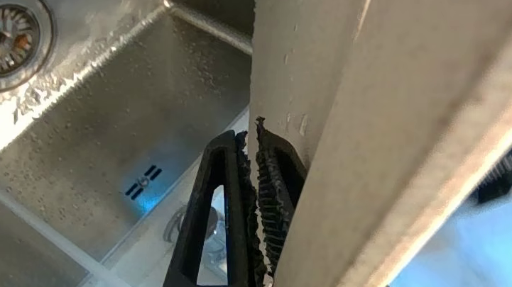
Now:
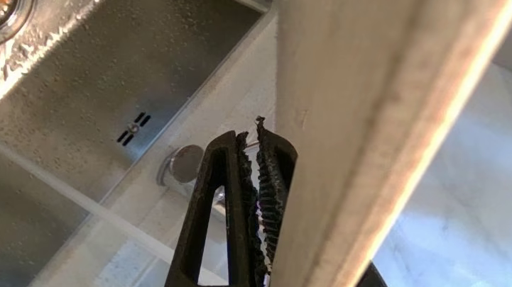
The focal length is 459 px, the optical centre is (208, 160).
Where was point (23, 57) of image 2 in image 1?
[35, 101]
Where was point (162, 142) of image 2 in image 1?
[172, 197]
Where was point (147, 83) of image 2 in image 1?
[159, 136]
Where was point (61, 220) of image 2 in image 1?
[62, 274]
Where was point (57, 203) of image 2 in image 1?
[59, 257]
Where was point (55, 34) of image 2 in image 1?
[69, 80]
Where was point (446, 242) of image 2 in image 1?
out of view
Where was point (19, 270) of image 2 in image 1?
out of view
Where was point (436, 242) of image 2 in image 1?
out of view
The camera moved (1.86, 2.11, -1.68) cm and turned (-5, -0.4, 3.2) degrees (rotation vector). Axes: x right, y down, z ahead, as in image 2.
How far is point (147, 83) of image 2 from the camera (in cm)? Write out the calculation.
In image 1: (159, 136)
Lens distortion: small
Corrected for the turn = (159, 136) rotated by (5, 0.4, -3.2) degrees = (159, 98)
Disparity in y = 98 - 83 = 15 px
Pixels from centre = 98 - 160 = -62 px
Depth = (focal length × move down - pixels from centre × move ahead) / disparity = (459 × 2.11 - (-62) × (-1.68)) / 15 = (968.49 - 104.16) / 15 = 864.33 / 15 = 57.6 cm
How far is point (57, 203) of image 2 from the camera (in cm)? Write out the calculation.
In image 1: (59, 257)
Lens distortion: small
Corrected for the turn = (59, 257) rotated by (5, 0.4, -3.2) degrees = (69, 224)
Disparity in y = 224 - 203 = 21 px
Pixels from centre = 224 - 160 = 64 px
Depth = (focal length × move down - pixels from centre × move ahead) / disparity = (459 × 2.11 - 64 × (-1.68)) / 21 = (968.49 - (-107.52)) / 21 = 1076.01 / 21 = 51.2 cm
